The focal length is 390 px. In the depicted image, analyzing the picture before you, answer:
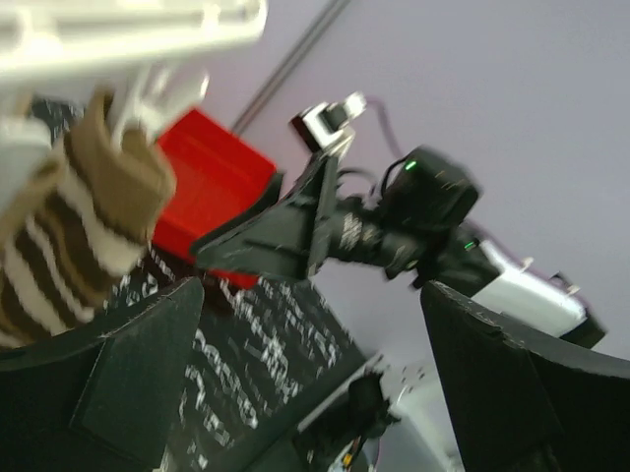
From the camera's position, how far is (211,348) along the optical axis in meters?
0.623

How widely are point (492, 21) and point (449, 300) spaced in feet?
2.926

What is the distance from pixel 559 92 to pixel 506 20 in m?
0.190

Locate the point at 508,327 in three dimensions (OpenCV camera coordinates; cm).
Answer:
(4.8, 2.2, 9.5)

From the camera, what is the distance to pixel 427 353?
907mm

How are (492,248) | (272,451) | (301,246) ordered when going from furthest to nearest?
(272,451), (492,248), (301,246)

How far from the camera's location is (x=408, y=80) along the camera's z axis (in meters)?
0.890

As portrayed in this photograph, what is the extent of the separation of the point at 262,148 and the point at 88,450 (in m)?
1.078

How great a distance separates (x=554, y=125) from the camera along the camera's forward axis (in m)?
0.758

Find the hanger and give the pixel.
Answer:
[118, 33]

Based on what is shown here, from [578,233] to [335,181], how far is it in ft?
2.245

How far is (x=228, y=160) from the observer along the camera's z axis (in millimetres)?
1028

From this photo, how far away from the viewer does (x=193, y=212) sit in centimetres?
81.1

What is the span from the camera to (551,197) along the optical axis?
77.0cm

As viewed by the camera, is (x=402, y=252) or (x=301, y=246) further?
(x=402, y=252)

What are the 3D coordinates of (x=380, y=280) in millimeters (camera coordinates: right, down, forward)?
(157, 101, 946)

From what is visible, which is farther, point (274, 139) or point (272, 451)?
point (274, 139)

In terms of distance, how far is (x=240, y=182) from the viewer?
1032mm
